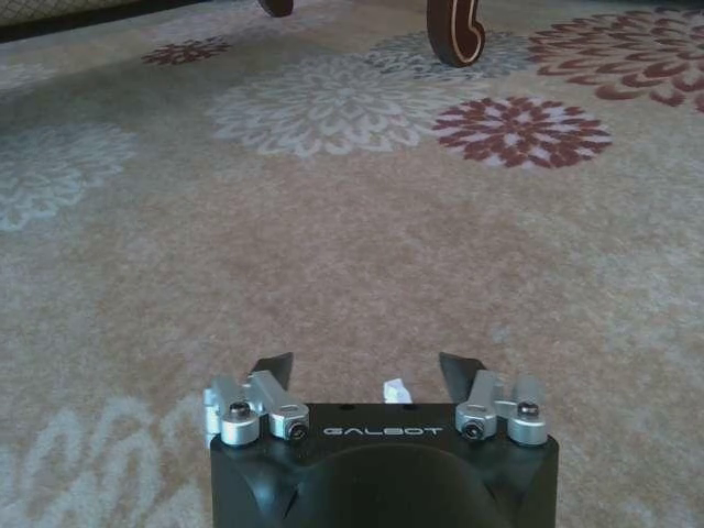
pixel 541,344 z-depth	32.1 cm
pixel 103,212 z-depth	51.4 cm
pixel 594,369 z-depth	30.2 cm
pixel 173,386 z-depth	32.0 cm
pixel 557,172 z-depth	49.9 cm
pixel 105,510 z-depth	25.4 cm
